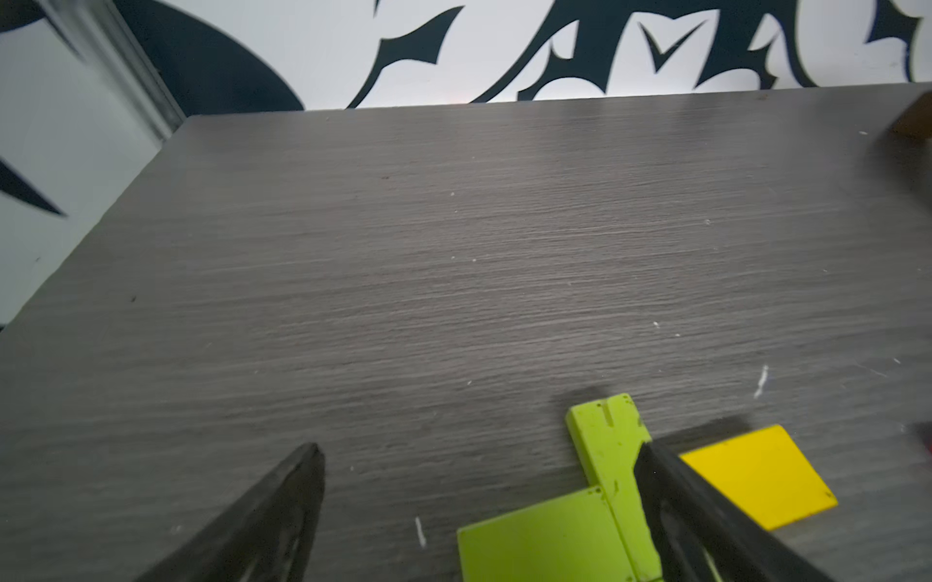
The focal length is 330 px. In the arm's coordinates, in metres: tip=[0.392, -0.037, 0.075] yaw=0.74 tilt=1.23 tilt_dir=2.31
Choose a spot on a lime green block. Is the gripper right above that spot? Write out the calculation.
Lime green block: at (548, 542)
Where the gripper would land: (474, 509)
Offset right in the image ~ 0.028 m
Offset up in the image ~ -0.012 m
Image right, in the arm's axes = (cos(yaw), sin(yaw)) = (cos(0.74), sin(0.74)) = (0.738, 0.674)
Image up, in the arm's axes = (-sin(yaw), cos(yaw)) = (-0.674, 0.738)
Move = offset right * image right + offset up * image up = 0.028 * (0.738, 0.674) + (-0.012) * (-0.674, 0.738) = (0.029, 0.010) m
New position = tip + move = (0.392, -0.037) + (0.029, 0.010) = (0.421, -0.027) m
Distance to move = sqrt(0.029**2 + 0.010**2) = 0.031 m
Lined up (within 0.02 m)? 0.031 >= 0.02, so no
